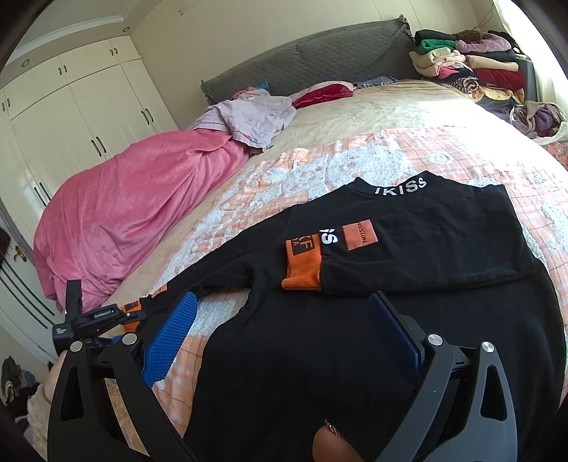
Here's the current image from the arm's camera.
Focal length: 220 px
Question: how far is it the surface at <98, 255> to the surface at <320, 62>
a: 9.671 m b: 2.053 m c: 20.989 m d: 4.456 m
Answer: b

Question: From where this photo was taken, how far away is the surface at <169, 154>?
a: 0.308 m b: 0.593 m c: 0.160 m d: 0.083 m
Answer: b

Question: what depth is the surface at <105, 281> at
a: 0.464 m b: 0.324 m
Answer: a

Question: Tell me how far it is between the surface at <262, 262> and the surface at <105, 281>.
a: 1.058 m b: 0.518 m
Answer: b

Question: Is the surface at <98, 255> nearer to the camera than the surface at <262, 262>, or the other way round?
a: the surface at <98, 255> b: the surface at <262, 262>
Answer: b

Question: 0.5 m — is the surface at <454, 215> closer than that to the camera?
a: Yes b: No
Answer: a

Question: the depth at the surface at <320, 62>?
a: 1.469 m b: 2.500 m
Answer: a

